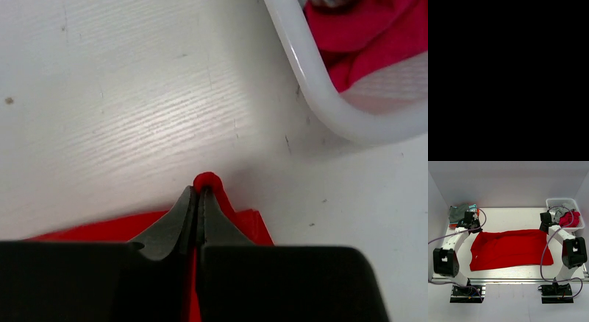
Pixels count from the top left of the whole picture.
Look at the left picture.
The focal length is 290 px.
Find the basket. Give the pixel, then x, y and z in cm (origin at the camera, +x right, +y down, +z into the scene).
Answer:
[307,84], at (4.2, -3.4, 13.0)

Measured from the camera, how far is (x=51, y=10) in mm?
226

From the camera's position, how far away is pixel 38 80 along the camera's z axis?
229 millimetres

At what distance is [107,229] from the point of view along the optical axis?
0.234 m

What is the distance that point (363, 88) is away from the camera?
0.191m

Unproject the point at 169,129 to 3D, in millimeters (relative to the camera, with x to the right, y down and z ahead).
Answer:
(-36, -25, 232)

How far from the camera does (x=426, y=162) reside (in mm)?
235

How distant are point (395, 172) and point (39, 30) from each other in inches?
12.21

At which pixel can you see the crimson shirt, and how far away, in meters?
(374, 32), 0.166 meters

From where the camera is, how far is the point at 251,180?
0.771 feet

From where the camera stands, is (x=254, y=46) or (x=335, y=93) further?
(x=254, y=46)

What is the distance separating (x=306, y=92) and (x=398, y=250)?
0.189m

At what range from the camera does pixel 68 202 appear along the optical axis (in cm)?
23.5

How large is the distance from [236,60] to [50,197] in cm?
18.8

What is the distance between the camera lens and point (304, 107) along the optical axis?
0.232 meters

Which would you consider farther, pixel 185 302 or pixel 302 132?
pixel 302 132

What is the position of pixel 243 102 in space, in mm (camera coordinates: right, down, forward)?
(24, -46, 231)

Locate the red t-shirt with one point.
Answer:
[208, 178]

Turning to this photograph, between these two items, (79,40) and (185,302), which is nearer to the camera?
(185,302)

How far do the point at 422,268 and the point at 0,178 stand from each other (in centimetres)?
36.0
